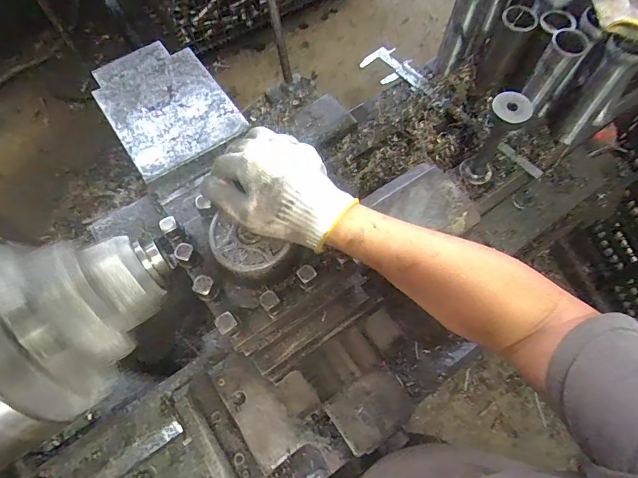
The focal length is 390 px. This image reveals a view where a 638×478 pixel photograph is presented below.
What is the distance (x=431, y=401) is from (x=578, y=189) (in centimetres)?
87.5

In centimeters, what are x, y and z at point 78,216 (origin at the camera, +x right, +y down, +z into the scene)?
(-94.7, -8.7, 156.9)

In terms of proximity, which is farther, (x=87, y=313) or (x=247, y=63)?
(x=247, y=63)

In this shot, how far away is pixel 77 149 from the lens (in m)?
1.80

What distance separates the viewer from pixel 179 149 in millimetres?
610

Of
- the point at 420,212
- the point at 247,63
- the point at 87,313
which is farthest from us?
the point at 247,63

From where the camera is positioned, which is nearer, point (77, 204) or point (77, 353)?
point (77, 353)

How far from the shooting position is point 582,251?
1.29m

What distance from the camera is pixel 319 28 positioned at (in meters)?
1.82

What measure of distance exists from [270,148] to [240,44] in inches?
63.96

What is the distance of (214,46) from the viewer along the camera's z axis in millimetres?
1735

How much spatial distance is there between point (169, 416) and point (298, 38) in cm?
178.4

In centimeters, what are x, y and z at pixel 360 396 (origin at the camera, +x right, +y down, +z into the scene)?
(5.4, 20.3, 49.9)

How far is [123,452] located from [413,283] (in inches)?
17.55

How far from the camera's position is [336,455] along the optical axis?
487 mm

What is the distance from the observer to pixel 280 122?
2.211ft

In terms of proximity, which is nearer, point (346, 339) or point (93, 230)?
point (346, 339)

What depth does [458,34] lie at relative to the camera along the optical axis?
0.66 metres

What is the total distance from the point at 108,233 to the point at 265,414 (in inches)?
14.69

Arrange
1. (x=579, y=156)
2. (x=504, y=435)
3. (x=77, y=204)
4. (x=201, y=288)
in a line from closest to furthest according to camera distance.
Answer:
(x=201, y=288) < (x=579, y=156) < (x=504, y=435) < (x=77, y=204)

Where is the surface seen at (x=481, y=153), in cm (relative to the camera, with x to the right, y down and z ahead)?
(26.7, -14.0, 63.0)

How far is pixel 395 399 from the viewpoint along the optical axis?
50.3 centimetres

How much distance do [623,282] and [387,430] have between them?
1.21 m
